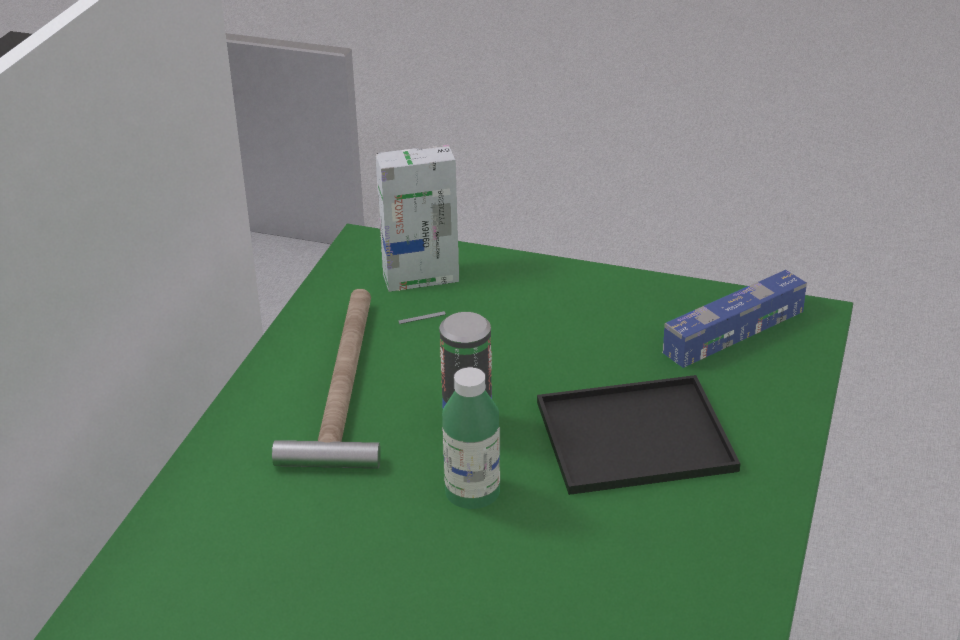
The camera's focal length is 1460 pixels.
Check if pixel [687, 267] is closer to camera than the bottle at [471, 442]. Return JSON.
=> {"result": false}
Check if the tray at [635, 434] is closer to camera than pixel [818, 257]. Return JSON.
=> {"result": true}
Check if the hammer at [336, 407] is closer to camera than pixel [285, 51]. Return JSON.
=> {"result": true}
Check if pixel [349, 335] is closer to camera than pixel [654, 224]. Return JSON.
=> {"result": true}
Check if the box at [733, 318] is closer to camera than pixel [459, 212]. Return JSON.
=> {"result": true}
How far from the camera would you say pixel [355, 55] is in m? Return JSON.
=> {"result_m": 4.28}
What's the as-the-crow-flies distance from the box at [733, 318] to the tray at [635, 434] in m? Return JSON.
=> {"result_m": 0.21}
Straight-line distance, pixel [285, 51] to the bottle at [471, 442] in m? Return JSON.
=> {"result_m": 1.92}
